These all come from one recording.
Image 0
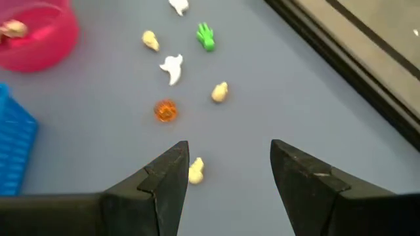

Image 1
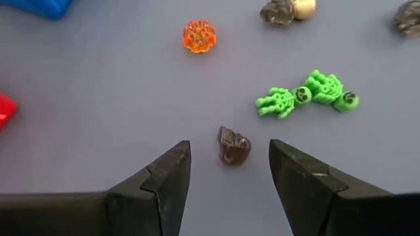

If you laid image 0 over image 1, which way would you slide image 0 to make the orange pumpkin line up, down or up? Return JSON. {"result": "up"}
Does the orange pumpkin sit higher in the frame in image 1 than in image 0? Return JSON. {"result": "yes"}
